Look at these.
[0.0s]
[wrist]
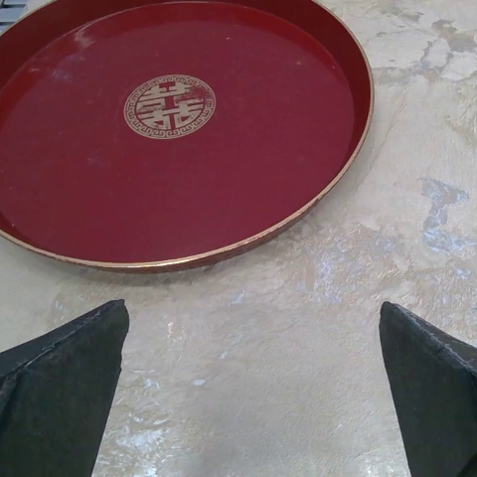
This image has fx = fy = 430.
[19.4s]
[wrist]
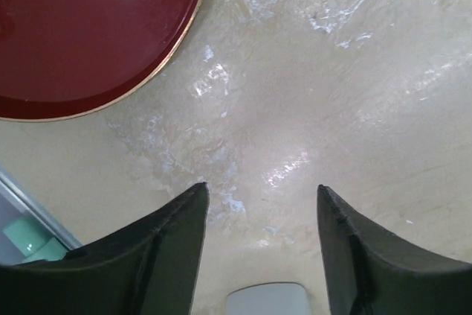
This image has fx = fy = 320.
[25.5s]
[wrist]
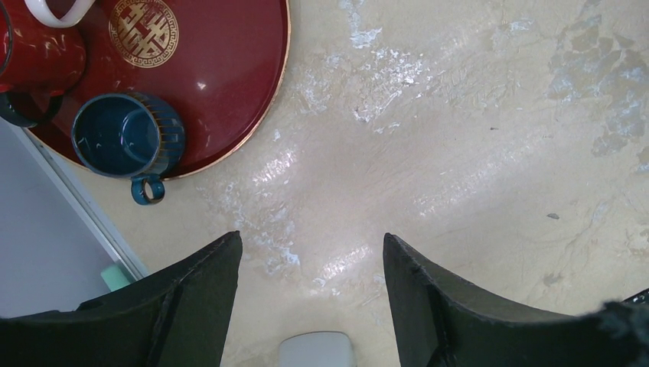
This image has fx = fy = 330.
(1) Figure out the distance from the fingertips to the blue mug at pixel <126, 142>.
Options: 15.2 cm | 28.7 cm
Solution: 28.7 cm
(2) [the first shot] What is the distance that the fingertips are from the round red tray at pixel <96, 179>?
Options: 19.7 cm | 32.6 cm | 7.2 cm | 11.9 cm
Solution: 19.7 cm
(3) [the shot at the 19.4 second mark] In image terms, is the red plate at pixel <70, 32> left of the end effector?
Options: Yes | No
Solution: Yes
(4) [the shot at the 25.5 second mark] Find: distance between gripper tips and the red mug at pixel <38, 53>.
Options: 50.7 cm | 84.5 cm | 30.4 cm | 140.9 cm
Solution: 30.4 cm
